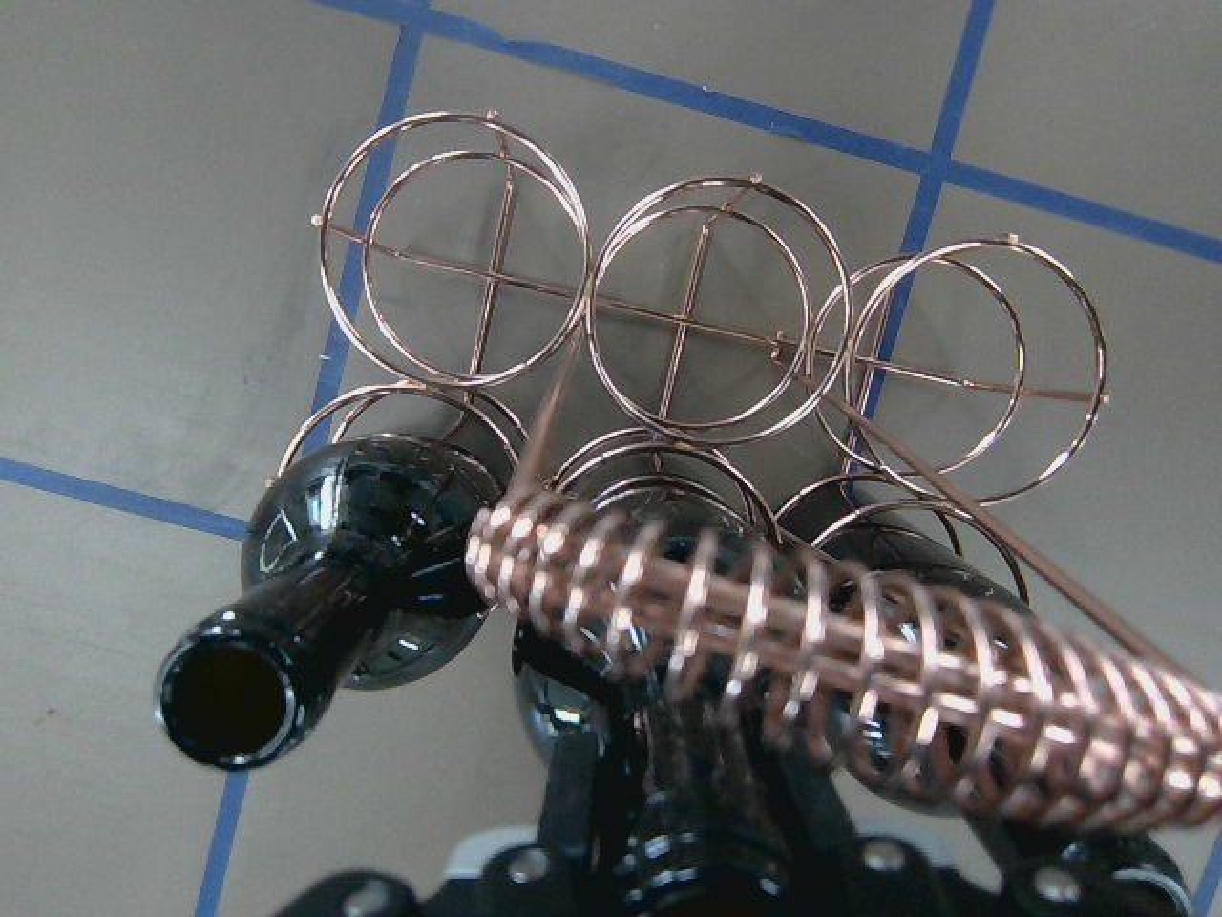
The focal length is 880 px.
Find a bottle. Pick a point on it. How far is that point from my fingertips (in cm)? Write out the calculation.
Where the fingertips would meet: pixel (682, 785), depth ≈ 16.0 cm
Bottle: pixel (358, 597), depth ≈ 18.7 cm
Ahead = object depth − fingertip depth = 18.7 − 16.0 = 2.7 cm
Right of the fingertips ≈ -6.7 cm
Down from the fingertips ≈ -3.0 cm
Distance = √(ahead² + right² + down²) = √(2.7² + (-6.7)² + (-3.0)²) = 7.8 cm
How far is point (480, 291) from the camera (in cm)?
39.3
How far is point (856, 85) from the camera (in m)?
0.384
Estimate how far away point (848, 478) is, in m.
0.365
